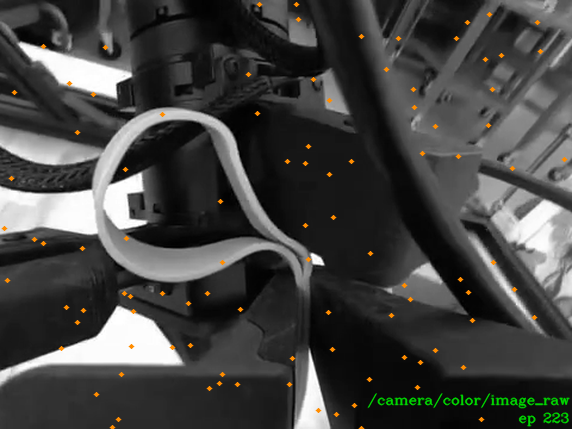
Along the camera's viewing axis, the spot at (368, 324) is sixty-five millimetres out.
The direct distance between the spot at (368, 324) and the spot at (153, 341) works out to two hundred twenty-one millimetres.
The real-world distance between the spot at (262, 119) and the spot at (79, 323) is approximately seventy-five millimetres.
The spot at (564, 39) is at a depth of two thousand six hundred sixty millimetres.
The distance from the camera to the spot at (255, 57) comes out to one hundred twenty-six millimetres.
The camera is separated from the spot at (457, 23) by two thousand seven hundred forty-six millimetres.
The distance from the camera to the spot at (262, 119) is one hundred fifteen millimetres.
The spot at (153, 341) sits two hundred fifty millimetres from the camera.
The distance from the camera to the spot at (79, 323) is ninety-four millimetres.
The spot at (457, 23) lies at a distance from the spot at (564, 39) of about six hundred seventy-nine millimetres.
